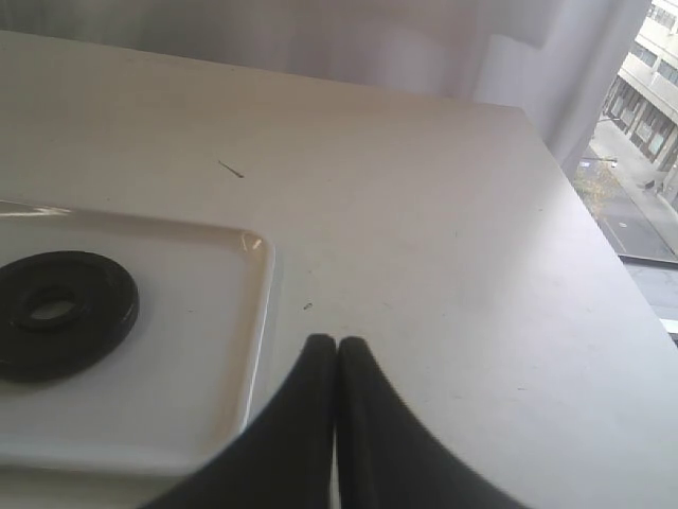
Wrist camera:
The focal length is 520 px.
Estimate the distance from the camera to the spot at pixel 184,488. Around 6.2 centimeters
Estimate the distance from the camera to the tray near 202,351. Around 32.4 centimeters
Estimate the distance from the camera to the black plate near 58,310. Around 32.1 centimeters
